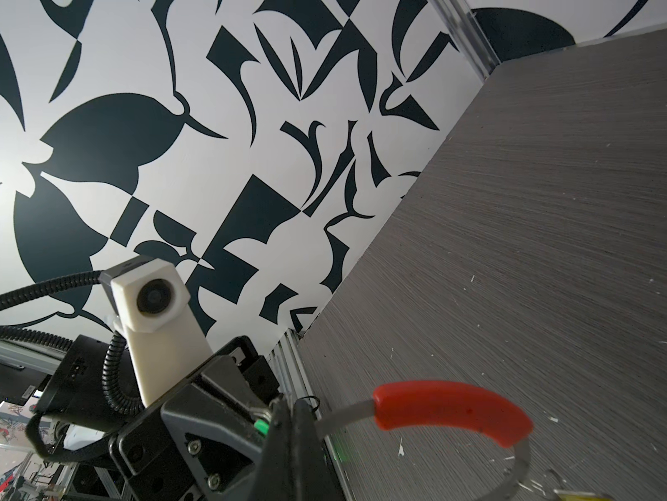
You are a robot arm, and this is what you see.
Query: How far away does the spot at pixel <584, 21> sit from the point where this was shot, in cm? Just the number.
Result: 51.5
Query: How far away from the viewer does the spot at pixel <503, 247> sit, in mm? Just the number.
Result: 437
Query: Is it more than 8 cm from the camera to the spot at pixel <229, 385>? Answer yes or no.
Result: Yes
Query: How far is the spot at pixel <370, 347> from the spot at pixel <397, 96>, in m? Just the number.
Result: 0.496
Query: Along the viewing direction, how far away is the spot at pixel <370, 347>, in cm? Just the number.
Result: 51.5
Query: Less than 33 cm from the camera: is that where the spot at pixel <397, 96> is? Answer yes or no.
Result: No
